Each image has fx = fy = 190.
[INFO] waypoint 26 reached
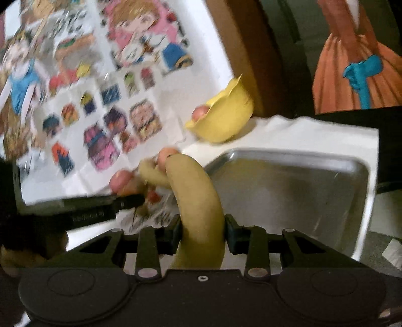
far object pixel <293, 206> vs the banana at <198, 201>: pixel <293, 206>
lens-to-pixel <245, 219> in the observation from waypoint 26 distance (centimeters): 24.0
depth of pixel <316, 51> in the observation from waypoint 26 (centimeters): 52.3
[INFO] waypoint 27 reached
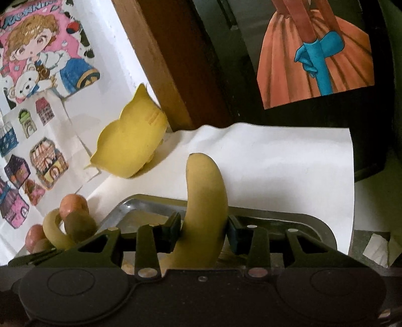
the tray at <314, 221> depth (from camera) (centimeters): 13.1
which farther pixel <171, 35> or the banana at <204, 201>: pixel <171, 35>
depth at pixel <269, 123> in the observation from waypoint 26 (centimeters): 50.3
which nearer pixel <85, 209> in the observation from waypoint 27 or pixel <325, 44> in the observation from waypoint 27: pixel <85, 209> in the observation from waypoint 27
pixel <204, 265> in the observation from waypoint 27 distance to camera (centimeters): 10.3
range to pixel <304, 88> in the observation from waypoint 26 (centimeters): 63.5
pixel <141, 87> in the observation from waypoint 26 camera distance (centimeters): 44.3
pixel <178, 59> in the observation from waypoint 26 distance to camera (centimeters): 49.6
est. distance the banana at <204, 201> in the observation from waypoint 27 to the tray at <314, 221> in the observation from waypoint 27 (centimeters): 9.3
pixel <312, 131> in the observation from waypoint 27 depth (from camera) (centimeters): 26.9
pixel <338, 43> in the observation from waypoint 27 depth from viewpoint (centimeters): 43.4
